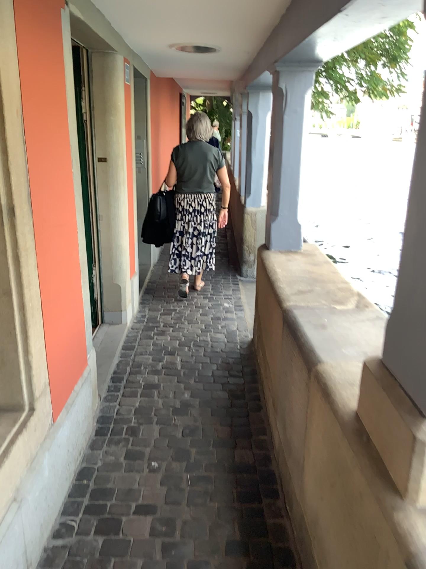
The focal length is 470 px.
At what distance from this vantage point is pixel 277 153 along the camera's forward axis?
303 cm

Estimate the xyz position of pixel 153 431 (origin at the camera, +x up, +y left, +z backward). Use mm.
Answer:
(-785, 303, -2426)

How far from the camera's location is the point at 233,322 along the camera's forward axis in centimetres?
383

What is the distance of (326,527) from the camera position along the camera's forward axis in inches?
55.8

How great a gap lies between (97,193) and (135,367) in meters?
1.27

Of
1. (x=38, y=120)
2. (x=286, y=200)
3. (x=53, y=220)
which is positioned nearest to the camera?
(x=38, y=120)

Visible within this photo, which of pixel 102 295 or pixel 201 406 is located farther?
pixel 102 295

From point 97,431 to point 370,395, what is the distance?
5.35 feet

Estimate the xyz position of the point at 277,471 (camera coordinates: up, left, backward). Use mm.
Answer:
(-859, -291, -2105)

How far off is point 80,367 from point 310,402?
1106mm

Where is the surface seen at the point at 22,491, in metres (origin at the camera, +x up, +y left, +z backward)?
(-0.70, 0.63, -1.55)

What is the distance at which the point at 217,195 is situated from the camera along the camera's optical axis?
4281 millimetres

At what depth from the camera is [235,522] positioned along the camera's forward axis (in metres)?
1.86

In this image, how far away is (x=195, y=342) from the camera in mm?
3457

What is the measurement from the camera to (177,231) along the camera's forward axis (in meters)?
4.28

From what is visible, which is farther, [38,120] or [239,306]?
[239,306]

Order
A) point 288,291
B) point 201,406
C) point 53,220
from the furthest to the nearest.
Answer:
point 201,406, point 288,291, point 53,220

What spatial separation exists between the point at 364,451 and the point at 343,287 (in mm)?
1277

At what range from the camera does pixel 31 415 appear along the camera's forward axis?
1654 mm

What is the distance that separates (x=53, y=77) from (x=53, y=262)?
67 cm

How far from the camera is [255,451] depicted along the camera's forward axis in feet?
7.56

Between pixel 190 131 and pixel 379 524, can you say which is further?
pixel 190 131

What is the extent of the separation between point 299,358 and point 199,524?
2.49 ft
